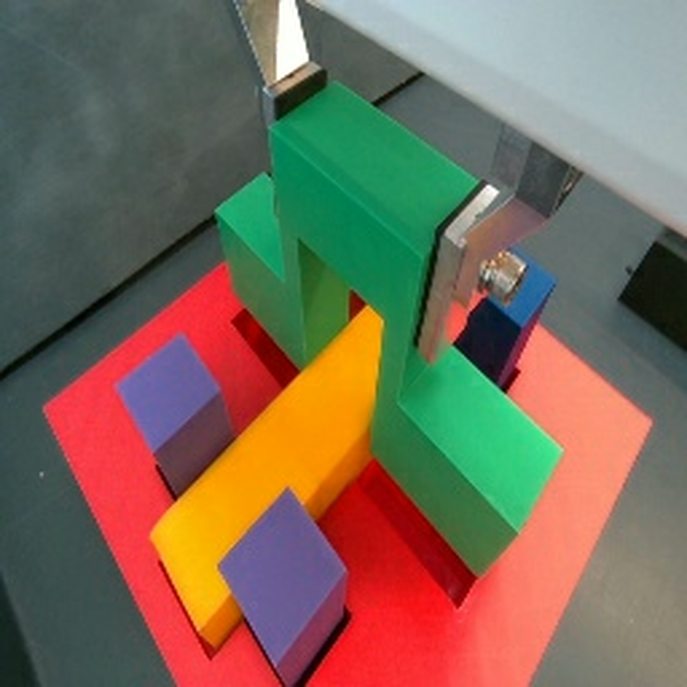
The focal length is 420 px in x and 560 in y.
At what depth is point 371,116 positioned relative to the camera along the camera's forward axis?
140 mm

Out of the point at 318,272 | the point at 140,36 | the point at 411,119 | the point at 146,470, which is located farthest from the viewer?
the point at 411,119

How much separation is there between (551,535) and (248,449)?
0.142 meters

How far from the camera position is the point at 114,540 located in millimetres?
188

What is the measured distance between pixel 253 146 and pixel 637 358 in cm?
33.3

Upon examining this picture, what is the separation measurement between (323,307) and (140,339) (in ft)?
0.380

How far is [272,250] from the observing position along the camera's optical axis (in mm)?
192

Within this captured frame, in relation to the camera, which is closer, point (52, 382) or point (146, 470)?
point (146, 470)

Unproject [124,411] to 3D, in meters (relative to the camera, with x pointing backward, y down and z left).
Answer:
(-0.218, 0.026, 0.110)

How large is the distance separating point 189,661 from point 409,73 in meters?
0.460

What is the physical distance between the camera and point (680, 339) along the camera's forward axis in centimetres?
30.7

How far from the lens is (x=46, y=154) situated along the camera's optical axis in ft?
0.956

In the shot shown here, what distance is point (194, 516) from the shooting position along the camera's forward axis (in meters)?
0.165

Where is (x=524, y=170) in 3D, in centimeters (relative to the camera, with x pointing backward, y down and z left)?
(-9.4, -3.0, -4.3)

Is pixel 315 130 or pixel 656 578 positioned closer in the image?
pixel 315 130

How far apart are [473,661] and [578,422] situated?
0.109m

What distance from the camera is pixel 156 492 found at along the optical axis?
7.82 inches

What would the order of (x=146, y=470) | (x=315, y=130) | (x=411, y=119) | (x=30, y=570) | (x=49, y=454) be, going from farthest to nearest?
1. (x=411, y=119)
2. (x=49, y=454)
3. (x=30, y=570)
4. (x=146, y=470)
5. (x=315, y=130)

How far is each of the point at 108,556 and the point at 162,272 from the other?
16.9 centimetres

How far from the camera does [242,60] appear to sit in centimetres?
36.3

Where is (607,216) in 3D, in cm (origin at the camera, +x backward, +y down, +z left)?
(-37.6, -8.9, -24.6)

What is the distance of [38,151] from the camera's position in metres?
0.289

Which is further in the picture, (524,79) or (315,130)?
(315,130)
